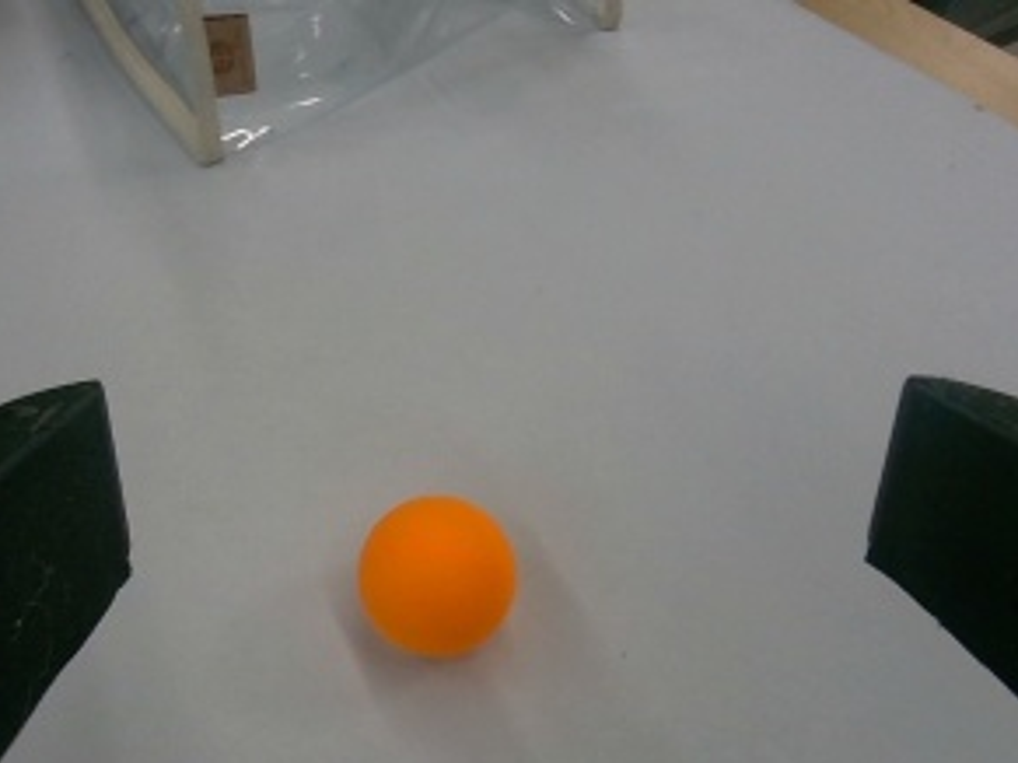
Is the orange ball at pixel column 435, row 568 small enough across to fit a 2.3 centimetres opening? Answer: nope
